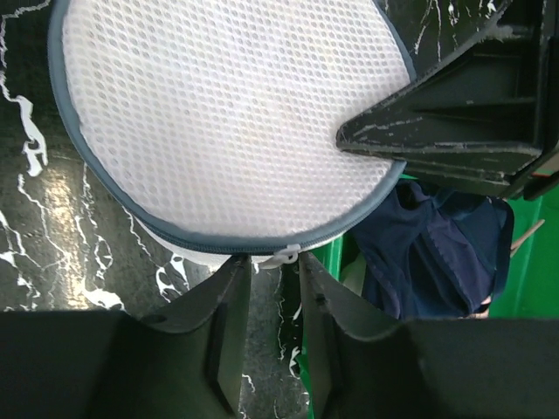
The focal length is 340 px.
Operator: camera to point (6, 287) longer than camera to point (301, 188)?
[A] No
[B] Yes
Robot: [B]
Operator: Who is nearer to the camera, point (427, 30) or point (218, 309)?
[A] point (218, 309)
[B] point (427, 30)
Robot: [A]
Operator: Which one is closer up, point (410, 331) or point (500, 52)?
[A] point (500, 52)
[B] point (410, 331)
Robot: [B]
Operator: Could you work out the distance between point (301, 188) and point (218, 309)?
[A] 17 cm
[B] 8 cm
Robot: [B]
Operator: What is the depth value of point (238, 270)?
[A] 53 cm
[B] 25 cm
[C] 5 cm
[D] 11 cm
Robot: [D]
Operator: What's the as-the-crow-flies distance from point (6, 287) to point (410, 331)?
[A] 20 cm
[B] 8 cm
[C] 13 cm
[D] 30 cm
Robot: [D]
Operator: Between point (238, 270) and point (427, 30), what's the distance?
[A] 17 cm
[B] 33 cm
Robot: [B]
